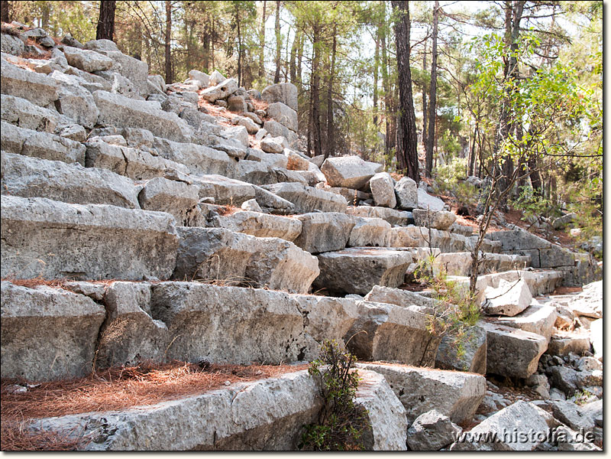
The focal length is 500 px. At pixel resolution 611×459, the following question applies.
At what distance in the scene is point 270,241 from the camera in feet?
17.8

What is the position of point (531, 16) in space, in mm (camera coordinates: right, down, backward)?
(7242, -6825, -16062)

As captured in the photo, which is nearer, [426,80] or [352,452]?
[352,452]

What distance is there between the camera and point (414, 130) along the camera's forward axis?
1623cm

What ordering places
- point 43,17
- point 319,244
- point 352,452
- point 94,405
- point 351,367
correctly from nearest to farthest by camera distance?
1. point 94,405
2. point 352,452
3. point 351,367
4. point 319,244
5. point 43,17

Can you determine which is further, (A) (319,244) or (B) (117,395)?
(A) (319,244)

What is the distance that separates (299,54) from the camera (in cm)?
1778

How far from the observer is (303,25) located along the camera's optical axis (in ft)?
53.5

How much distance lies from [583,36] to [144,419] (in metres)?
13.3

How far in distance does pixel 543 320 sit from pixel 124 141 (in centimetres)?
695

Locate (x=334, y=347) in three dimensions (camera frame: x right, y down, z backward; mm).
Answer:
(248, 997, -4230)

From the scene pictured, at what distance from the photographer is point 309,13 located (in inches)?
628

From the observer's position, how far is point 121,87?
365 inches

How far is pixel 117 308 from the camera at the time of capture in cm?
340

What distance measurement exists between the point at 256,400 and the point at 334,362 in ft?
3.19

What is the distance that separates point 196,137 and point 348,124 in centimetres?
955

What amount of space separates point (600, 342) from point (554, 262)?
16.0 ft

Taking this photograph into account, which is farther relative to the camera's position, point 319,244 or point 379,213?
point 379,213

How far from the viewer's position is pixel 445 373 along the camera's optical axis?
5.33 meters

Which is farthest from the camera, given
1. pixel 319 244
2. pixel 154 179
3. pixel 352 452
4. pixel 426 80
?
pixel 426 80

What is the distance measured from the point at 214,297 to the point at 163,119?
5.45 metres

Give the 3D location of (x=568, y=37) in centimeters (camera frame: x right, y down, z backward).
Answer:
(840, -611, -1598)

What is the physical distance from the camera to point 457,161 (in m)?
17.0
